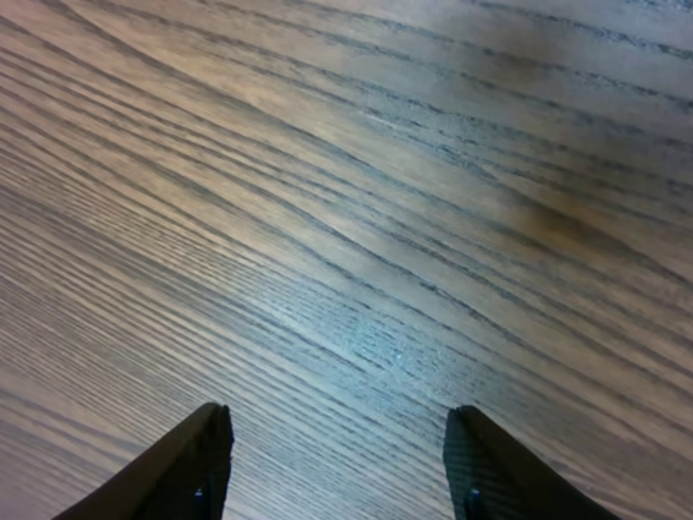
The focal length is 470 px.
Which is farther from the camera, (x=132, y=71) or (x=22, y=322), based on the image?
(x=22, y=322)

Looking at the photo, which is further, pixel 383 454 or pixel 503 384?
pixel 383 454

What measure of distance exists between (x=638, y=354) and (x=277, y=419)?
117 millimetres

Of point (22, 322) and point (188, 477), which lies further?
point (22, 322)

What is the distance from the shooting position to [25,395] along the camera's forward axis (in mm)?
215

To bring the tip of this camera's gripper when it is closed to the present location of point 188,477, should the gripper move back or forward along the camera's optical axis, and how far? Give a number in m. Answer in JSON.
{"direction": "back", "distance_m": 0.021}

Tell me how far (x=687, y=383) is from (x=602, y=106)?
0.248 ft

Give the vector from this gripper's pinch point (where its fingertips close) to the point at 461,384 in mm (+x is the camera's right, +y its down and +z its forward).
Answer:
(37, 4, 49)

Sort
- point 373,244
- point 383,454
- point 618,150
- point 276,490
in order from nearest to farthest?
point 618,150 < point 373,244 < point 383,454 < point 276,490

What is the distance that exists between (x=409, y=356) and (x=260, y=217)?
0.207ft

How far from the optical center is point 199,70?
0.135 meters

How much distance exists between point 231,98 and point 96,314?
0.346ft

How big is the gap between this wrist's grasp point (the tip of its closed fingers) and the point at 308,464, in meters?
0.090

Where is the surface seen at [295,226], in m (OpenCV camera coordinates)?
(-0.016, -0.010, 0.143)

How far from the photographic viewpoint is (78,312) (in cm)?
18.5

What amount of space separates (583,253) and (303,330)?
0.281 ft

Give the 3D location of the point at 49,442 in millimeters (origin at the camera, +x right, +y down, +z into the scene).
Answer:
(-143, 88, 221)

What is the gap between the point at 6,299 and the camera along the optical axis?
7.71 inches

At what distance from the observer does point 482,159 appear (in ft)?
0.394

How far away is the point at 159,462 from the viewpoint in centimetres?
6.7

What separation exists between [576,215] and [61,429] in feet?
0.763

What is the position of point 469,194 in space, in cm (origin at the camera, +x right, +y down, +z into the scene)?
(3.2, -1.7, 12.4)

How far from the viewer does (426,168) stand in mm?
125

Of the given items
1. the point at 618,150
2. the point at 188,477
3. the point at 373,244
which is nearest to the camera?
the point at 188,477

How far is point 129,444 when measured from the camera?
0.203 metres

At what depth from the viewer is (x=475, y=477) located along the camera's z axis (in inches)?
3.13

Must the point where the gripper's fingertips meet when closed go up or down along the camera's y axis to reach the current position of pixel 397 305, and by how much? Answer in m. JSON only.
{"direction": "up", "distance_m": 0.021}
